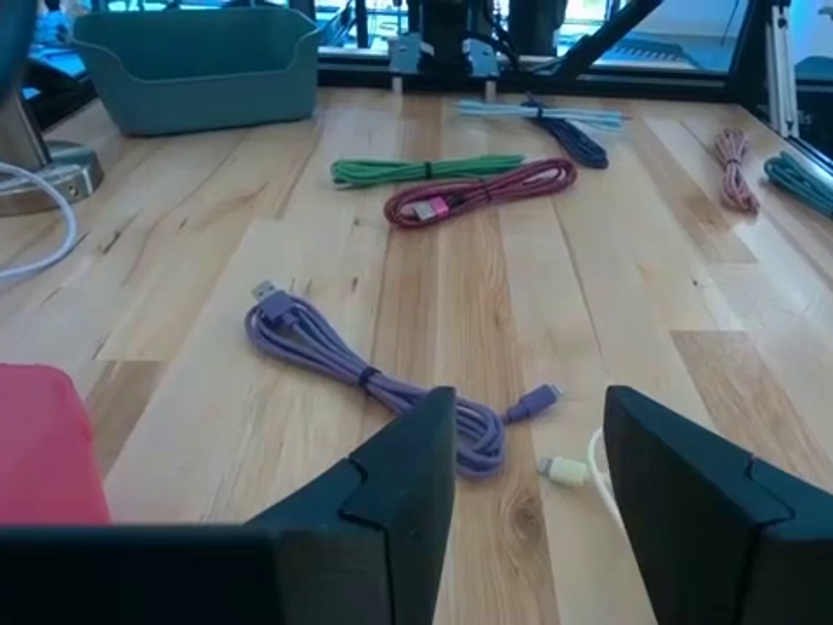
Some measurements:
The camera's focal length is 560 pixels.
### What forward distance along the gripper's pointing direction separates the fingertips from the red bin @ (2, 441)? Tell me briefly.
0.040 metres.

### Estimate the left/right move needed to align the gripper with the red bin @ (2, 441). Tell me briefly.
Should be 0.148 metres to the left.

